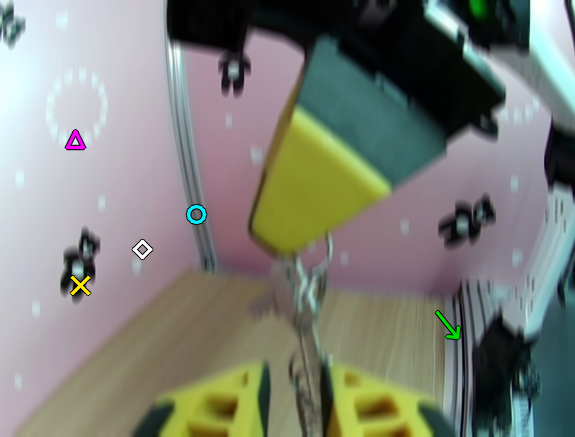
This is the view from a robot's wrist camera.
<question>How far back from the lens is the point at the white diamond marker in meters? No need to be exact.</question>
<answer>0.69 m.</answer>
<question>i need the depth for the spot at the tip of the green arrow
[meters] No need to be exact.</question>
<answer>0.50 m.</answer>
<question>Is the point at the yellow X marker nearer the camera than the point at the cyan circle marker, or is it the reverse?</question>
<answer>The point at the yellow X marker.</answer>
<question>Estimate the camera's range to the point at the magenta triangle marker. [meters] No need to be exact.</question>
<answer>0.49 m.</answer>
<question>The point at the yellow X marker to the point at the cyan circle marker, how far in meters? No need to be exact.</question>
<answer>0.42 m.</answer>
